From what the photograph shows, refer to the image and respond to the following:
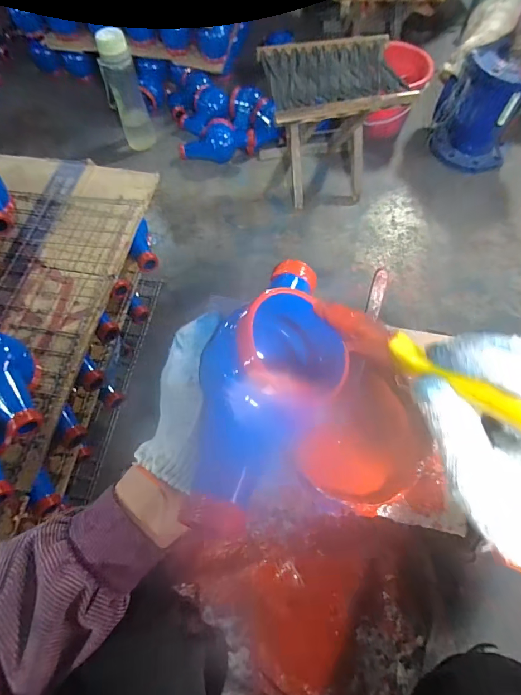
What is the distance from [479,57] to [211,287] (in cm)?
82.0

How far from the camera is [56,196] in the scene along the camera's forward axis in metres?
0.733

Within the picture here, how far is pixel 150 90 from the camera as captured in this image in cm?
107.1

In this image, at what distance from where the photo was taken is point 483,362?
0.619ft

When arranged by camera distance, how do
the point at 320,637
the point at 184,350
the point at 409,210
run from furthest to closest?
the point at 409,210
the point at 320,637
the point at 184,350

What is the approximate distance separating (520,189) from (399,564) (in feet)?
3.284

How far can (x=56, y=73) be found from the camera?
116.9 cm

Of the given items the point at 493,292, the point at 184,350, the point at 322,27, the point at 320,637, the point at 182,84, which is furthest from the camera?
the point at 322,27

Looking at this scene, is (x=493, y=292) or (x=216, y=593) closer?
(x=216, y=593)

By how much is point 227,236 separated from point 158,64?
0.631m

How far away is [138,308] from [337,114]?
571 mm

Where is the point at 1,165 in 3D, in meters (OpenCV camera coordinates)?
(-0.514, -0.361, 0.736)

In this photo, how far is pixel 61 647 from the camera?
0.764 ft

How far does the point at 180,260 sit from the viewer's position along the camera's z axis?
0.898 meters

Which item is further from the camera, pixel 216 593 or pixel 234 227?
pixel 234 227

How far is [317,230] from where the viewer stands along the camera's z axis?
94.0cm

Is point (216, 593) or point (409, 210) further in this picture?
point (409, 210)

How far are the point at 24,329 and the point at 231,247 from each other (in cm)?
49.5

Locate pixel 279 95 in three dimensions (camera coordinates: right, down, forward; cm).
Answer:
(3.9, -52.5, 77.0)

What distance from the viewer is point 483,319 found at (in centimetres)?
82.9

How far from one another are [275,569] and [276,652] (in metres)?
0.112

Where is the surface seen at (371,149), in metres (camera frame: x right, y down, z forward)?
(0.311, -0.554, 1.035)

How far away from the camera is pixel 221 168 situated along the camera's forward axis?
3.400 feet
